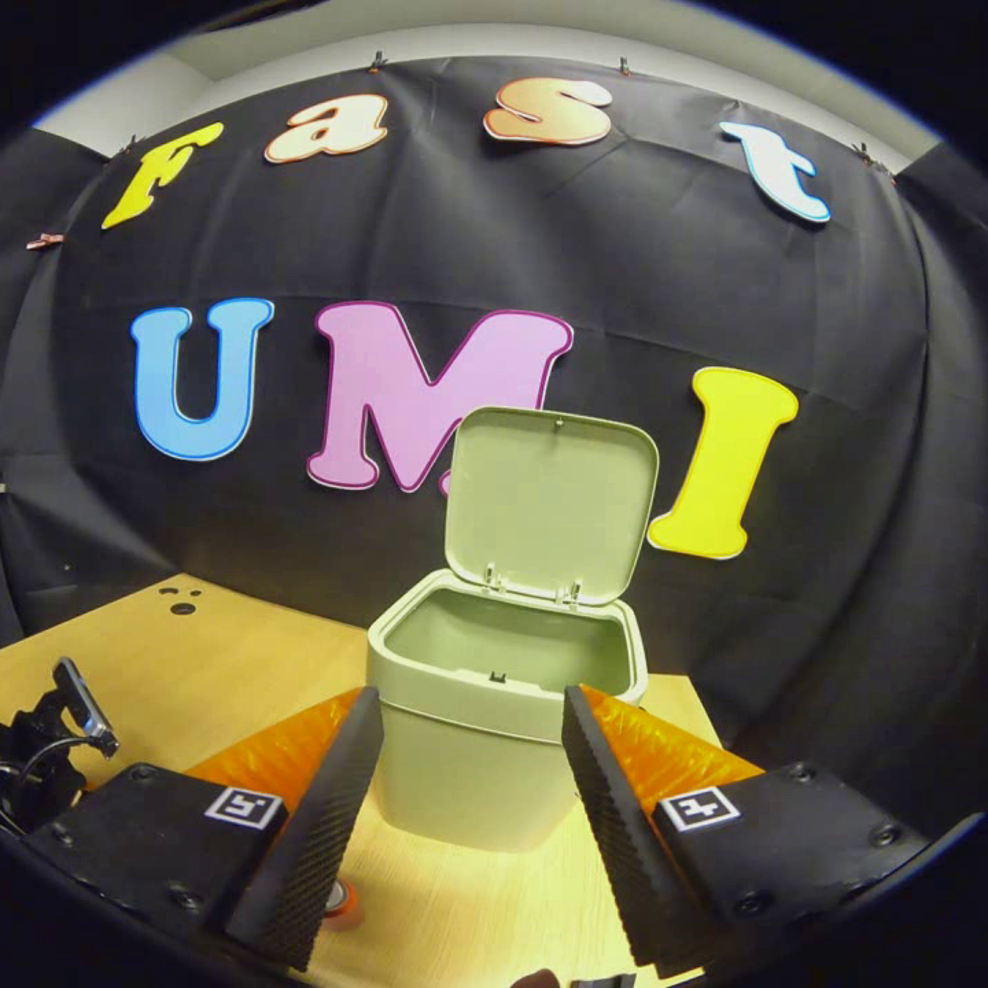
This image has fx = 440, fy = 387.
Q: How wide should I open the fingers to get around the lid at x=549, y=468?
A. 271mm
B. 193mm
A: B. 193mm
Q: Roughly how far is the lid at x=549, y=468 from the pale green desktop bin at x=512, y=626 in the actual scene?
A. 92mm
B. 199mm
A: B. 199mm
Q: Hey, which is nearer the camera, the lid at x=549, y=468 or the pale green desktop bin at x=512, y=626?
A. the lid
B. the pale green desktop bin
A: A. the lid
